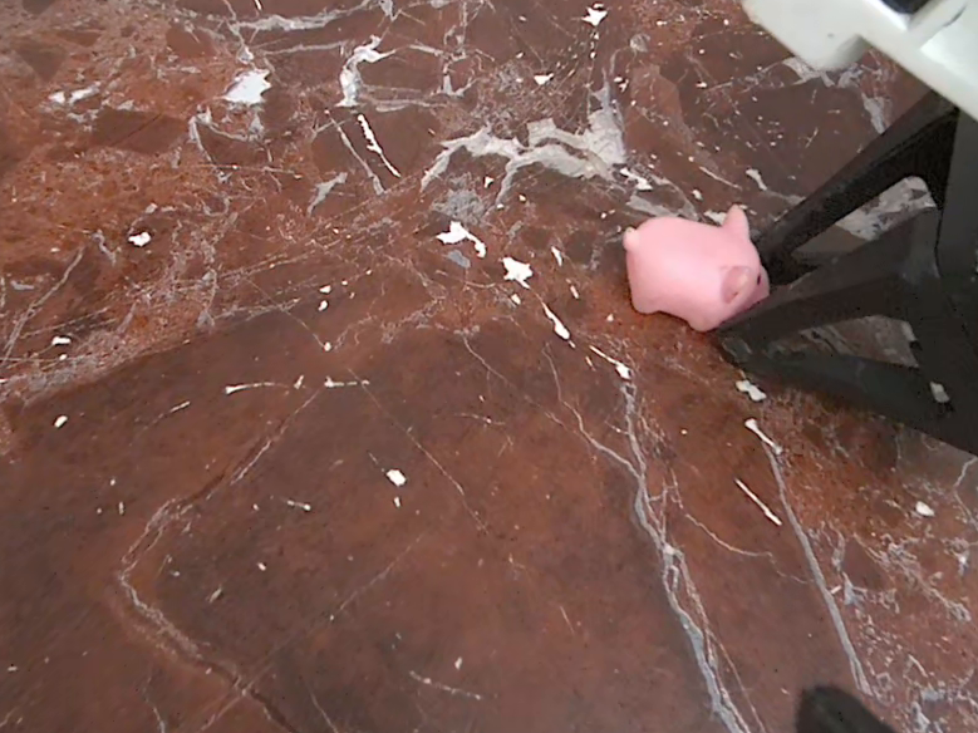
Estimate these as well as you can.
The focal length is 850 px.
Is the small pink rubbery toy pig located at [694, 265] too wide to fit in the gripper, which opens to 3 inches? Answer yes or no. No.
For horizontal centring in the photo, must the small pink rubbery toy pig located at [694, 265] travel left or right? Left.
